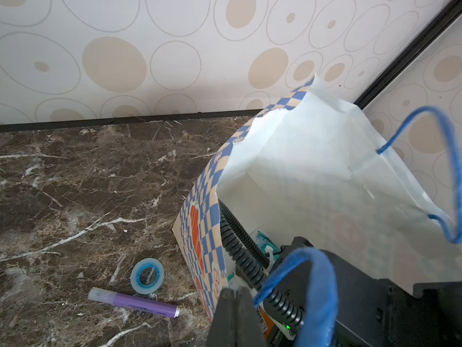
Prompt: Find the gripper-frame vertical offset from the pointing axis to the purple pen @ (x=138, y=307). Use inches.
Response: 8.3 in down

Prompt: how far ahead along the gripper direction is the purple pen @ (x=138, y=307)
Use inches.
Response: about 5.3 in

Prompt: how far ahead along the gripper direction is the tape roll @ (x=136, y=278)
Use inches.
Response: about 6.3 in

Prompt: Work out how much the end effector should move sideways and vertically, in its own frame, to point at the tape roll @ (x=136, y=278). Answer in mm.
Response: 151 mm to the left; 182 mm down

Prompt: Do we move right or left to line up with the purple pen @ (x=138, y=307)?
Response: left

